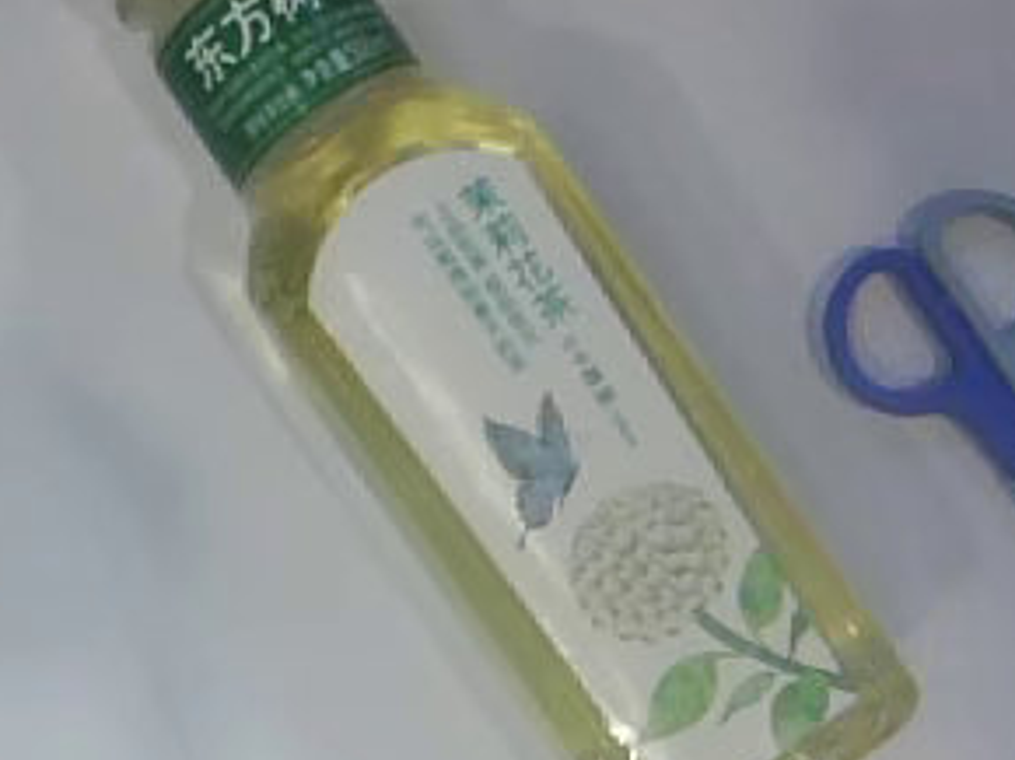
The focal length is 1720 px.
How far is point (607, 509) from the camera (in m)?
0.286
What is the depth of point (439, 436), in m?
0.286
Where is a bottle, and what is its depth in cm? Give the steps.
Location: (442, 278)
Edges: (330, 418), (611, 227)
Apparent span = √((611 - 330)² + (418 - 227)²) = 340 px
True span ≈ 5.8 cm
Distance from the camera = focal length · true span / apparent span = 1720 · 5.8 / 340 = 29.3 cm
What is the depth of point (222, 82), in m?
0.299
